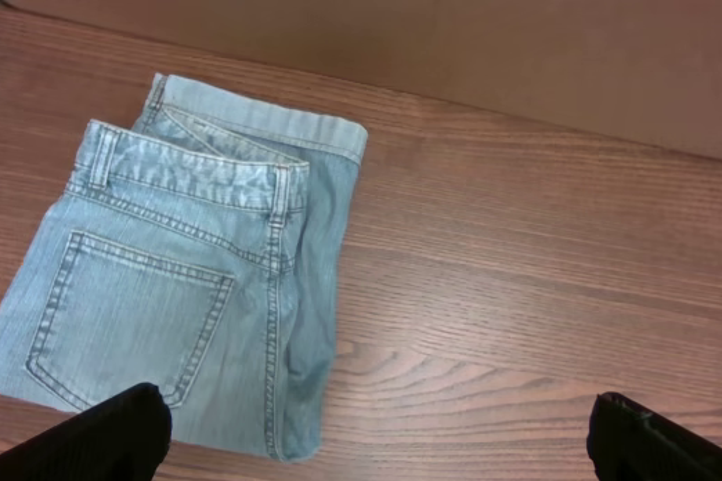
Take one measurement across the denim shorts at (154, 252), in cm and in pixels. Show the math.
Physical span ≈ 24.4 cm
Endpoints: (40, 223), (336, 299)
Span in the image = √((336 − 40)² + (299 − 223)²) = 306 px
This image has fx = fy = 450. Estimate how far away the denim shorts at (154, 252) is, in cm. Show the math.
Depth = focal length × physical span ÷ span in the image = 450 × 24.4 ÷ 306 = 35.9 cm
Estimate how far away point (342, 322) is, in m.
0.404
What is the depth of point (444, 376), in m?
0.404
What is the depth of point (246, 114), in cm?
41.5
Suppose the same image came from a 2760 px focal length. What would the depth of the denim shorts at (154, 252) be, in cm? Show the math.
Depth = focal length × physical span ÷ span in the image = 2760 × 24.4 ÷ 306 = 220.1 cm
